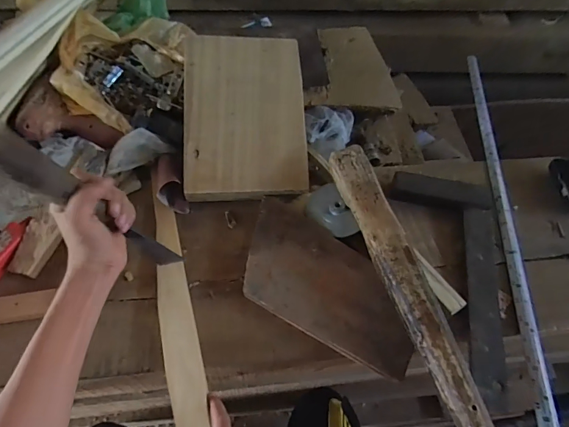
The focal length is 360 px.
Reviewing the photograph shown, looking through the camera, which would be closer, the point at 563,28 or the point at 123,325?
the point at 123,325

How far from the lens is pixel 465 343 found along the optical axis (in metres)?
0.444

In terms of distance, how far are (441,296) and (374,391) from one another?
1.127 feet

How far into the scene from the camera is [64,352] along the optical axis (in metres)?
0.302

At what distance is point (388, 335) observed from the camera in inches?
16.96

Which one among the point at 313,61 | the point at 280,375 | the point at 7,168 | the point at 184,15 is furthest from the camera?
the point at 184,15

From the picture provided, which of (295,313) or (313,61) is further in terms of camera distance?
(313,61)

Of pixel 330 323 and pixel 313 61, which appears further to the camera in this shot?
pixel 313 61

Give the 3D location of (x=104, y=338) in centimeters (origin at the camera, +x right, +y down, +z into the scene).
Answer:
(-21.6, 15.1, 43.7)

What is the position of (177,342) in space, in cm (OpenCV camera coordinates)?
(-12.5, 15.1, 42.5)

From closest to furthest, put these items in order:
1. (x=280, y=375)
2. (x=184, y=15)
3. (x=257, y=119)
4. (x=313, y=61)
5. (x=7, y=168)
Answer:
1. (x=7, y=168)
2. (x=280, y=375)
3. (x=257, y=119)
4. (x=313, y=61)
5. (x=184, y=15)

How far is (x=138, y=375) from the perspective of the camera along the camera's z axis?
42.2 centimetres

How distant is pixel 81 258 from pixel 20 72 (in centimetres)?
42.1

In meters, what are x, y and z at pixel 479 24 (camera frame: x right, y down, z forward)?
(0.533, -0.515, 0.991)

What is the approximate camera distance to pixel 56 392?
0.952 feet

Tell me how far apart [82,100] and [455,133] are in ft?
2.804

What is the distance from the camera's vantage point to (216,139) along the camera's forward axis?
556mm

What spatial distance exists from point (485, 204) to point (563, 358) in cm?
58.2

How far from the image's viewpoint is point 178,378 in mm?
399

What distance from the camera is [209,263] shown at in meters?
0.501

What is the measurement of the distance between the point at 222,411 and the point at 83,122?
0.476 m

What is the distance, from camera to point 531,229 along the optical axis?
0.548 metres

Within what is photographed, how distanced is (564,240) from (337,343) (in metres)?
0.385
